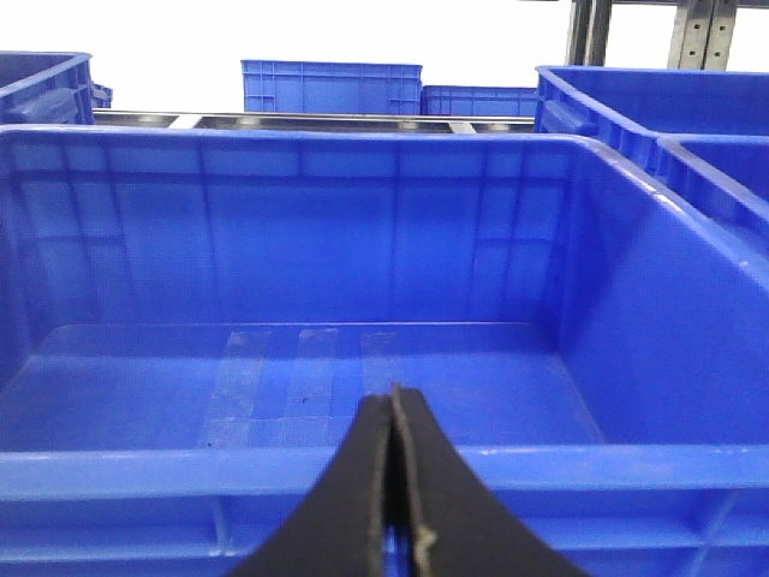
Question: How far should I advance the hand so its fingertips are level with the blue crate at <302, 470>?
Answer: 1.8 centimetres

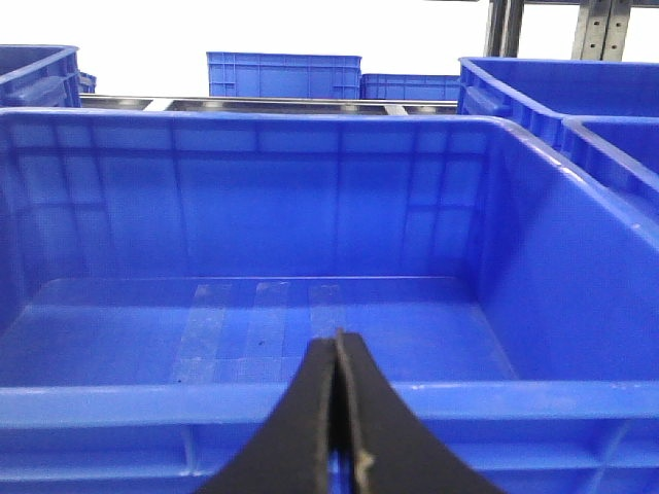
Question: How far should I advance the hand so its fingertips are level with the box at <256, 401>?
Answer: 1.9 centimetres

